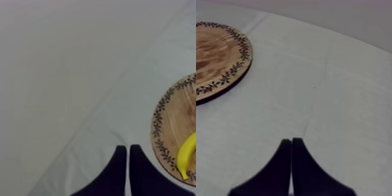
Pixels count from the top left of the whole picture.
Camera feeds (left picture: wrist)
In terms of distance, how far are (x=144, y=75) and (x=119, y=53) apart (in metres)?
0.11

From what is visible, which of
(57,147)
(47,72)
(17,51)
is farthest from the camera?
(57,147)

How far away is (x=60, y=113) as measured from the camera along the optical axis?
65.2cm

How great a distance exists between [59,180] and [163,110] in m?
0.43

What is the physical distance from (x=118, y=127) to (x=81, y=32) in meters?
0.32

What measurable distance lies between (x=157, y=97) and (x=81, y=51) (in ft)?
0.91

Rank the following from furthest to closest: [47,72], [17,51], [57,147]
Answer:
[57,147], [47,72], [17,51]

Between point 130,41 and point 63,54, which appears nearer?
point 63,54

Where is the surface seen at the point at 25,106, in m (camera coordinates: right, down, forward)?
(-0.221, 0.024, 0.585)

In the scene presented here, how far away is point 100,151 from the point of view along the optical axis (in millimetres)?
625

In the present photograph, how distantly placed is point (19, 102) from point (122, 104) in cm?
33.0

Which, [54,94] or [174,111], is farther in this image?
[54,94]

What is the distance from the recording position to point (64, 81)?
0.62m

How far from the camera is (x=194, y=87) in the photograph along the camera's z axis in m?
0.54

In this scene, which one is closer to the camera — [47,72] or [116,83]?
[47,72]

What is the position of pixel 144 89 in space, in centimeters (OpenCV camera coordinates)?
(14.9, -2.6, 64.1)

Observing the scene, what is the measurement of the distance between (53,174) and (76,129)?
0.18m

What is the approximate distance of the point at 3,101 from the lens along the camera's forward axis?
1.790 ft

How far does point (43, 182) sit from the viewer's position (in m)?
0.66

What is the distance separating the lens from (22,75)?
21.60 inches

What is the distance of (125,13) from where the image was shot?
626mm

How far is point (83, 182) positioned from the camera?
0.60 meters

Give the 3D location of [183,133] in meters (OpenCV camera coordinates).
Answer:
(0.225, 0.095, 0.493)
